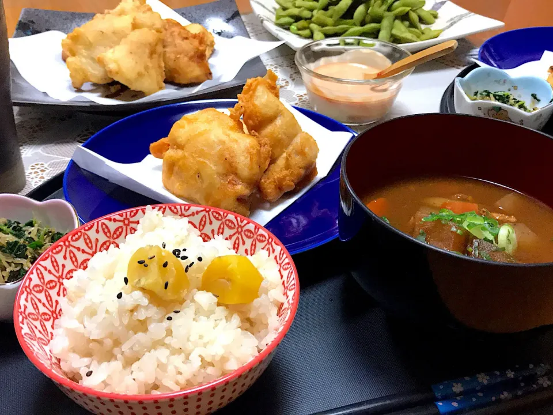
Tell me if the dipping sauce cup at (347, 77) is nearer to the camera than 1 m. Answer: yes
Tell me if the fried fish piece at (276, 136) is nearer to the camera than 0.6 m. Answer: yes
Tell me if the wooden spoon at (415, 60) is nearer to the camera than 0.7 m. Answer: yes
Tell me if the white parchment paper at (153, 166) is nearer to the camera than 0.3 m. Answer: no
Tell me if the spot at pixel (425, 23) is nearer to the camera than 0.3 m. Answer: no
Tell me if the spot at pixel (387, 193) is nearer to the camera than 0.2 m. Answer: no
